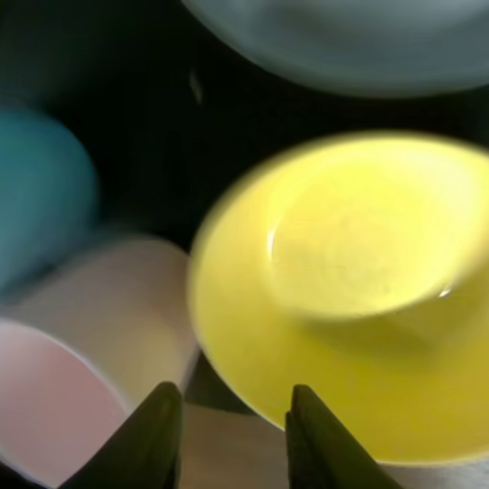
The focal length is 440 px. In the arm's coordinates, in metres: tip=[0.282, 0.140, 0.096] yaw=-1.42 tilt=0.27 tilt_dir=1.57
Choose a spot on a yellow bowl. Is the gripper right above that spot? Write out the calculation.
Yellow bowl: at (447, 375)
Going straight down, the gripper lands at: (296, 240)
Gap right in the image ≈ 0.063 m
Gap up in the image ≈ -0.042 m
Image right, in the arm's axes = (cos(yaw), sin(yaw)) = (cos(-1.42), sin(-1.42)) = (0.150, -0.989)
Image up, in the arm's axes = (-sin(yaw), cos(yaw)) = (0.989, 0.150)
Move = gap right × image right + gap up × image up = 0.063 × (0.150, -0.989) + (-0.042) × (0.989, 0.150) = (-0.032, -0.069) m
Target = tip + move = (0.282, 0.140) + (-0.032, -0.069) = (0.250, 0.071) m
Length of the move = √((-0.032)² + (-0.069)²) = 0.076 m
Lined up (within 0.02 m)? 0.076 ≥ 0.02, so no
